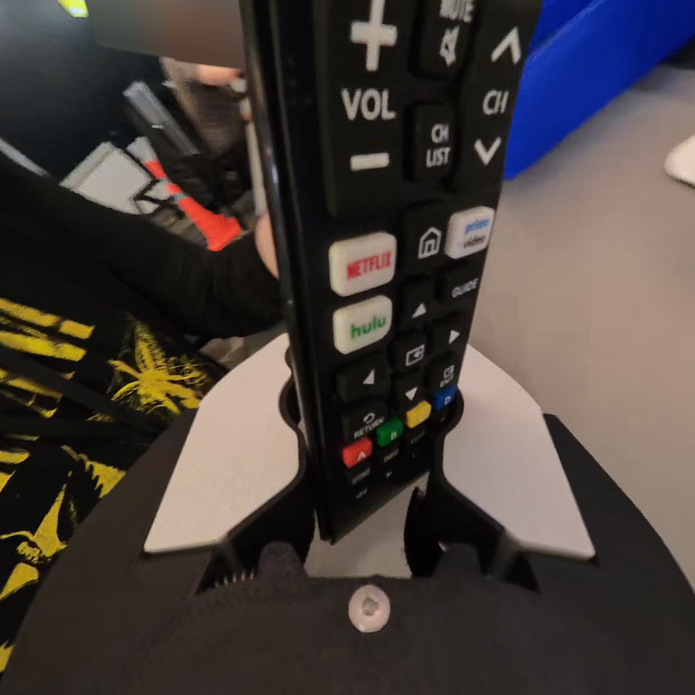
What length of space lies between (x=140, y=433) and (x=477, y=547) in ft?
1.055

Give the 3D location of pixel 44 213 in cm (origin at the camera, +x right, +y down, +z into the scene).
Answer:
(-27.5, -12.1, 34.9)

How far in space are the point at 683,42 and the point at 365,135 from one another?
530 mm

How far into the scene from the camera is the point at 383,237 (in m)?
0.054

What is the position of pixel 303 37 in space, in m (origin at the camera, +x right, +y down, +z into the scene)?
(-0.004, -0.033, 0.039)

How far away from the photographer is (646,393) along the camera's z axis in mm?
210

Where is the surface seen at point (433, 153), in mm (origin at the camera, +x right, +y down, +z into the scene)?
(13, -28, 52)

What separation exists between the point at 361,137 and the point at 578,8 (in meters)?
0.670

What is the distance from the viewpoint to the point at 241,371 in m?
0.106

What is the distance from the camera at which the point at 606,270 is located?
0.269 meters

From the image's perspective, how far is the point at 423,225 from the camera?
0.186 ft

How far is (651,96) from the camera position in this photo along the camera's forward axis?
33.8 centimetres

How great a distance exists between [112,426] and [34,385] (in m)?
0.057

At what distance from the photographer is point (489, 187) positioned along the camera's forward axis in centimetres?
6.1

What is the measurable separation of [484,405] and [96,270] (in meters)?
0.406

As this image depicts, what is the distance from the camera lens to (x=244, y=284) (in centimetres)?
43.6

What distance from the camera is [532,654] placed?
0.137 ft
